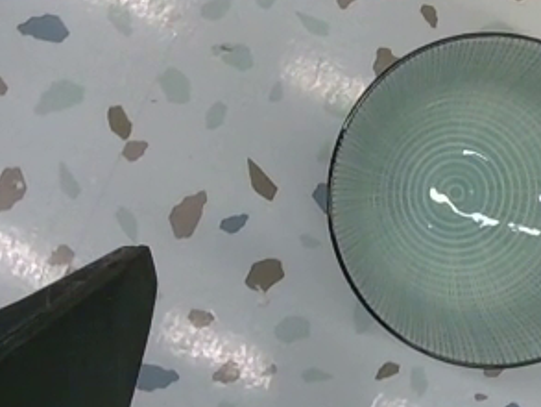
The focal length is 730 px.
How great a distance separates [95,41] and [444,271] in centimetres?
16.7

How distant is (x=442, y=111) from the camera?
0.913 ft

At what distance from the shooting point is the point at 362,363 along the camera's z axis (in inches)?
11.73

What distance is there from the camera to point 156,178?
0.301 meters

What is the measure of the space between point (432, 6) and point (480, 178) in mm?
74

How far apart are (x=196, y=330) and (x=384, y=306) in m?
0.088

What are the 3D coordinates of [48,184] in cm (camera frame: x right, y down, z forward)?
(-8.7, -0.8, 30.3)

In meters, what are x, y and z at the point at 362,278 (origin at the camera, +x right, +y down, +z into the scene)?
(0.032, 0.025, 0.248)

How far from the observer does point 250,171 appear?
0.299m

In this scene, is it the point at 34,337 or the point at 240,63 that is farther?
the point at 240,63

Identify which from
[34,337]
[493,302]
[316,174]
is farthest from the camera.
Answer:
[316,174]

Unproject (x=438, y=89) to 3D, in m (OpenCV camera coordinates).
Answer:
(0.063, -0.043, 0.267)

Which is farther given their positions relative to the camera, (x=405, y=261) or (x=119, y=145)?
(x=119, y=145)

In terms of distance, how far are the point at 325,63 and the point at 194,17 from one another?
0.056m

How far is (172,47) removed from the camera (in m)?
0.299

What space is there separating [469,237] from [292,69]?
99 millimetres

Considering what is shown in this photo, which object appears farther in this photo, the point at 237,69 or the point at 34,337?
the point at 237,69

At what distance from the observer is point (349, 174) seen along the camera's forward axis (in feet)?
0.855

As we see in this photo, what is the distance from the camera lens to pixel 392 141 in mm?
285

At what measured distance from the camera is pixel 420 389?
0.973 ft

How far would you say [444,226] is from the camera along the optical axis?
0.947ft

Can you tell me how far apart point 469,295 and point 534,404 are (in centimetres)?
5.9

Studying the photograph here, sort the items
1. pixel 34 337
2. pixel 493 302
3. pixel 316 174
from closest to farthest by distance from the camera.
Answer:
1. pixel 34 337
2. pixel 493 302
3. pixel 316 174
